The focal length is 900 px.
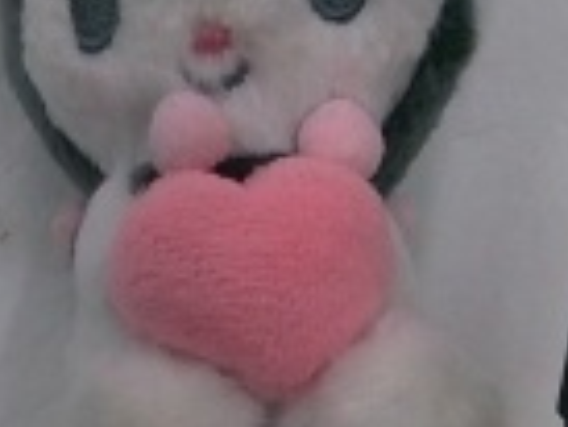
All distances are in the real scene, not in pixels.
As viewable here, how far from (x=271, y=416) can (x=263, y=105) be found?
3.4 cm

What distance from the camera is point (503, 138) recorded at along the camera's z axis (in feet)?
0.520

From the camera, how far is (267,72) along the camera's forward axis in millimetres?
102

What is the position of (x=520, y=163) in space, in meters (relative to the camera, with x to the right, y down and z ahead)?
(0.037, -0.008, 0.158)

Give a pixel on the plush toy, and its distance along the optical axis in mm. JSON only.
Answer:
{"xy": [246, 172], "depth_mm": 102}

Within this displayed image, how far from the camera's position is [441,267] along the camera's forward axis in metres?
0.152

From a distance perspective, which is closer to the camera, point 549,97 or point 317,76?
point 317,76

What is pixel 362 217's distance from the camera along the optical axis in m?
0.096

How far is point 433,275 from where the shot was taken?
0.151 meters

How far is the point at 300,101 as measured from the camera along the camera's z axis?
0.103 meters

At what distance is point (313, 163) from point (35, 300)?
0.207 feet

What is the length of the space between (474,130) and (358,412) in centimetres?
8.0

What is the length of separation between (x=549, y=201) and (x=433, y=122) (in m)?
0.047

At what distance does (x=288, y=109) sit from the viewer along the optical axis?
4.06 inches

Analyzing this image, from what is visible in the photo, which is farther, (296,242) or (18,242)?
(18,242)

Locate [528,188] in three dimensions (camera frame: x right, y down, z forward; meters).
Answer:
(0.038, -0.004, 0.157)

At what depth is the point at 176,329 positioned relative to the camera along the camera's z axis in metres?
0.090

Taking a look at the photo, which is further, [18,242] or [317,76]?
[18,242]
